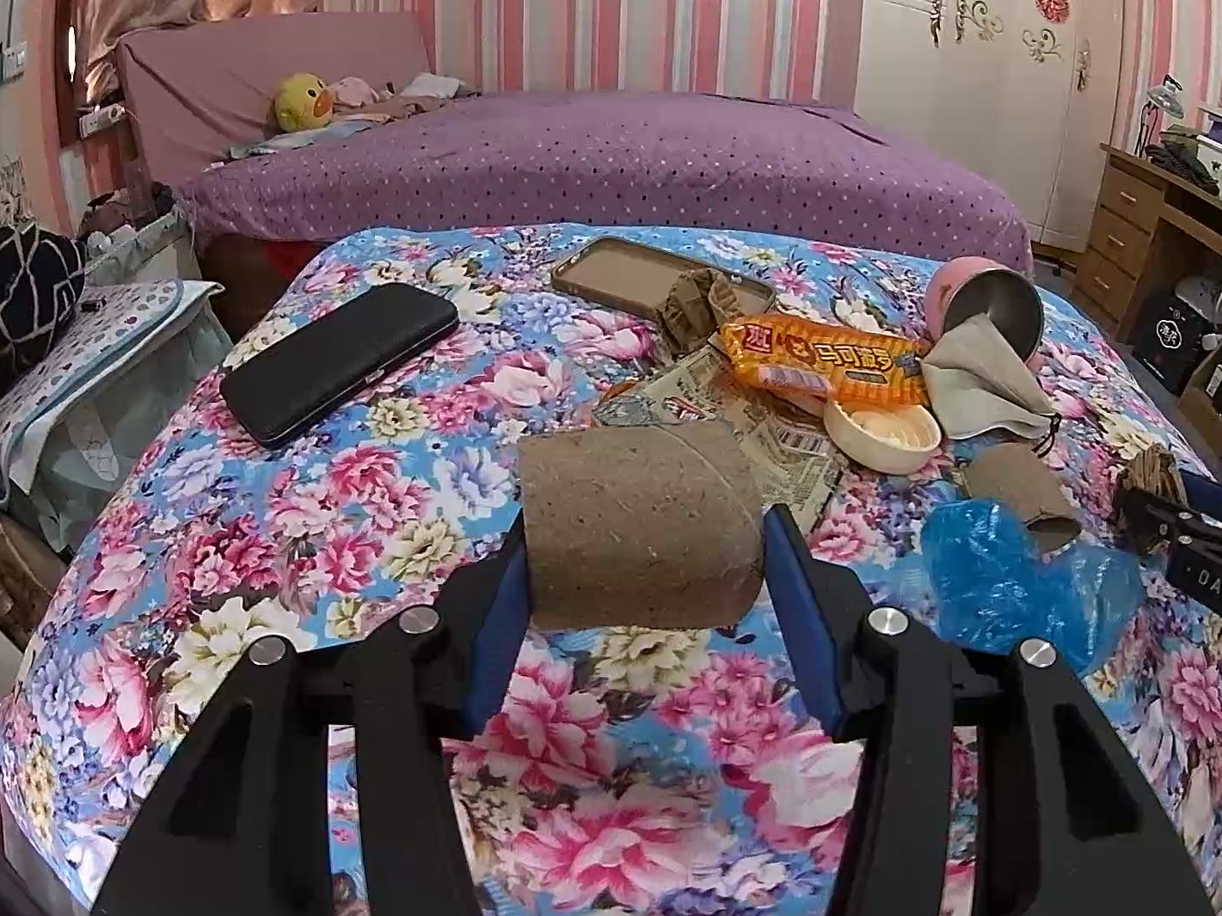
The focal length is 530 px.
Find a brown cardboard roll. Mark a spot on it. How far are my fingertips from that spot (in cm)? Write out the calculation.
Where the fingertips would meet: pixel (649, 528), depth ~ 13.1 cm
Brown cardboard roll: pixel (643, 496), depth ~ 11.2 cm
Forward = object depth - fingertip depth = 11.2 - 13.1 = -1.9 cm
Right of the fingertips ~ -0.1 cm
Down from the fingertips ~ -1.2 cm
Distance = sqrt(forward**2 + right**2 + down**2) = sqrt((-1.9)**2 + (-0.1)**2 + (-1.2)**2) = 2.2 cm
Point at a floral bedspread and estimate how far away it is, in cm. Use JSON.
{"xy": [222, 574], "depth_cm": 15.7}
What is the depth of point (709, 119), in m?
1.29
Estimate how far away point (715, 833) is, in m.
0.10
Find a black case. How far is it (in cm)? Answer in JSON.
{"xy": [342, 363], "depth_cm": 26.4}
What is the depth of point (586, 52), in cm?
238.4
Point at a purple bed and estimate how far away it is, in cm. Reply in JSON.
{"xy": [609, 161], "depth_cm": 91.2}
